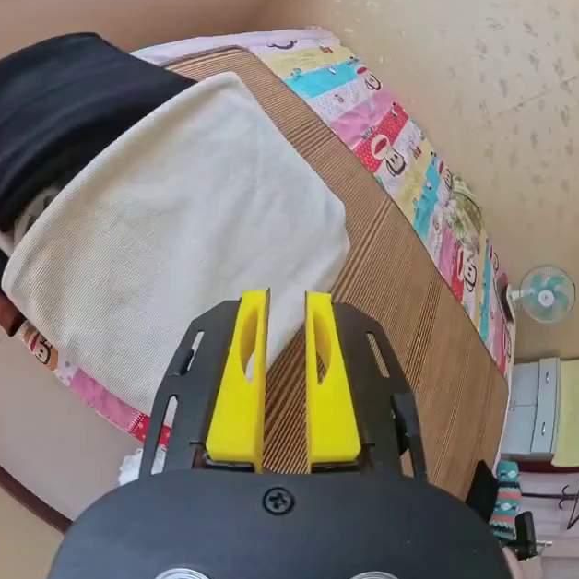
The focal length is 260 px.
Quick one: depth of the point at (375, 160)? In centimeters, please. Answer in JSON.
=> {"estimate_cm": 75.2}
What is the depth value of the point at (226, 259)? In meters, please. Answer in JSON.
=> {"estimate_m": 0.250}
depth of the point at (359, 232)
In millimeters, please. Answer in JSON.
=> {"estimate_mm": 616}
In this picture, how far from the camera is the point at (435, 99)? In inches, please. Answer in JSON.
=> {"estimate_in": 36.2}
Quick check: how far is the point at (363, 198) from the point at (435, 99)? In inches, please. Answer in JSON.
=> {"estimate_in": 33.9}
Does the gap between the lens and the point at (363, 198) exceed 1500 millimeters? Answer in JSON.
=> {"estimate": false}
